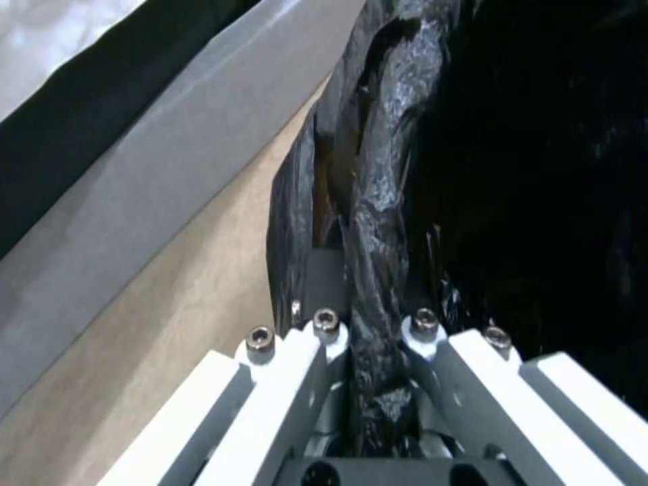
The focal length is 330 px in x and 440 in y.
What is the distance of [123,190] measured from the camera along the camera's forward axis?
1.488ft

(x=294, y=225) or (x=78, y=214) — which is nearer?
(x=294, y=225)

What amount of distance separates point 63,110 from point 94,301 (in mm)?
231

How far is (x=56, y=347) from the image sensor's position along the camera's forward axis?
1.517ft

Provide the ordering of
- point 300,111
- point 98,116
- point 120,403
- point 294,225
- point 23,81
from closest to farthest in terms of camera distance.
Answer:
point 294,225 < point 23,81 < point 98,116 < point 120,403 < point 300,111

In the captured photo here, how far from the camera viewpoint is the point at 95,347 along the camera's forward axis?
483 mm

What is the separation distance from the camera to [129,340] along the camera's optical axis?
1.592 ft

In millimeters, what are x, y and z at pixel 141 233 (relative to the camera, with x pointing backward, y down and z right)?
(-506, -10, -280)

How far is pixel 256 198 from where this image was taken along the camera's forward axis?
0.601 m

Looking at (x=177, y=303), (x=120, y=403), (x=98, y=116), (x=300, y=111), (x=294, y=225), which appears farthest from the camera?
(x=300, y=111)

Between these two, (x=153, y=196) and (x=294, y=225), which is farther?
(x=153, y=196)

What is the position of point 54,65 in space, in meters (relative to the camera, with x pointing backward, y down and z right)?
(-0.304, -0.124, -0.250)

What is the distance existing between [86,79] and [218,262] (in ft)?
0.850

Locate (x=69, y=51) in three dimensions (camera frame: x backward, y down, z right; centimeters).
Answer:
(-31.2, -13.7, -24.2)

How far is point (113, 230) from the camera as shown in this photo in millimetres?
463

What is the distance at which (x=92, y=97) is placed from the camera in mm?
366

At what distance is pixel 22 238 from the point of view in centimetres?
37.1

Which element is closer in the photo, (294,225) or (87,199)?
(294,225)

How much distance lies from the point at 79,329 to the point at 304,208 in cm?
50.5

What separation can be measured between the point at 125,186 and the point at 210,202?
0.160m

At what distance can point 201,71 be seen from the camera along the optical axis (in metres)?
0.487

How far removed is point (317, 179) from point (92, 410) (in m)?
0.475

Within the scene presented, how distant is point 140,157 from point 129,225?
0.269ft
